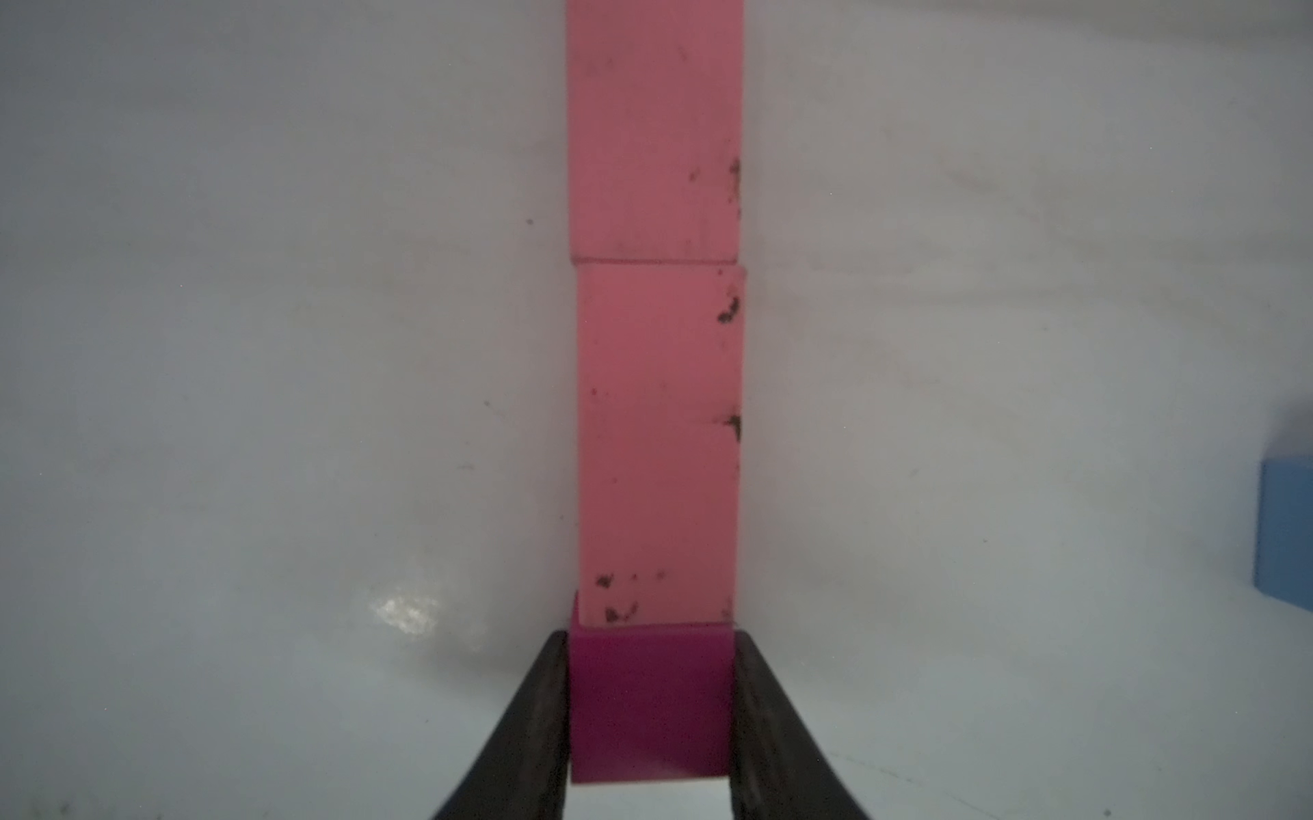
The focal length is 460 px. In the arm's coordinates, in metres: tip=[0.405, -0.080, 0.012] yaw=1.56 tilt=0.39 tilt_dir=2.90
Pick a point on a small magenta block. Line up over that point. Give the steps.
Small magenta block: at (650, 699)
Spot straight below the gripper: (651, 660)
Offset right in the image ≈ -0.001 m
Offset up in the image ≈ 0.003 m
Image right, in the arm's axes = (cos(yaw), sin(yaw)) = (cos(1.56), sin(1.56)) = (0.011, 1.000)
Image up, in the arm's axes = (-sin(yaw), cos(yaw)) = (-1.000, 0.011)
Move = offset right × image right + offset up × image up = -0.001 × (0.011, 1.000) + 0.003 × (-1.000, 0.011) = (-0.003, -0.001) m
Target = tip + move = (0.405, -0.080) + (-0.003, -0.001) = (0.402, -0.081) m
Distance to move = √((-0.003)² + (-0.001)²) = 0.003 m
Already lined up (within 0.02 m)? 0.003 < 0.02, so yes
